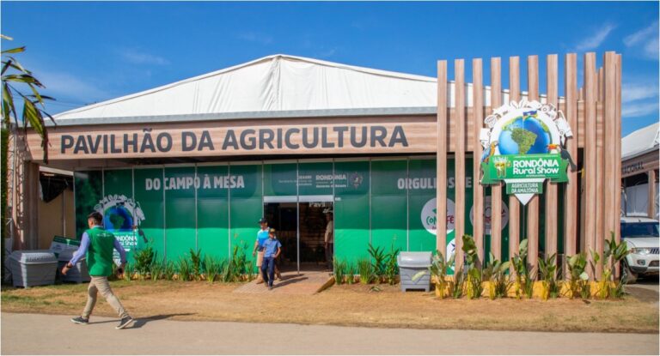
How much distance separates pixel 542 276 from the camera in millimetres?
11578

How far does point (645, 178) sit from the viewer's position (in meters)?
24.3

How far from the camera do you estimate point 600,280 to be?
11.8 metres

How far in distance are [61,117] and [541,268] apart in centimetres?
1312

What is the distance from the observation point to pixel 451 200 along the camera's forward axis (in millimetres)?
14547

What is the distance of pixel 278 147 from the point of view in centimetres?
1352

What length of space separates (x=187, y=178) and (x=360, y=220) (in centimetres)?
503

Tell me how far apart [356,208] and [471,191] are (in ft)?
9.87

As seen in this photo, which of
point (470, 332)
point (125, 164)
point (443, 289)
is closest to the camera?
point (470, 332)

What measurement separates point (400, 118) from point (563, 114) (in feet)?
11.6

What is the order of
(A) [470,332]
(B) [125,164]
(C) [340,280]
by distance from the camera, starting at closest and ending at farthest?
(A) [470,332] → (C) [340,280] → (B) [125,164]

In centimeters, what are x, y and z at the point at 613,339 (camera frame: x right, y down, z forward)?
(387, 221, 763)

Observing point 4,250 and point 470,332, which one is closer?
point 470,332

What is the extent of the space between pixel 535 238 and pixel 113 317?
849cm

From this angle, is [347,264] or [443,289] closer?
[443,289]

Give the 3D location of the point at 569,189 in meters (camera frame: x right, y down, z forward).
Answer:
(5.13, 0.24, 11.97)

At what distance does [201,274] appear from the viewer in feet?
48.6

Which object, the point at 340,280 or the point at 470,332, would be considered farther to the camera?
the point at 340,280

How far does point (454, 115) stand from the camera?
1258 cm

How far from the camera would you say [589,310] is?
32.8ft

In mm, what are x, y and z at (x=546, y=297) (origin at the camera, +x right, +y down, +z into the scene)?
(4334, 2386, 11148)

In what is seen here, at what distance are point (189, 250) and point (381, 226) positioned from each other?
17.7 ft

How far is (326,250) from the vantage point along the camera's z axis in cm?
1595
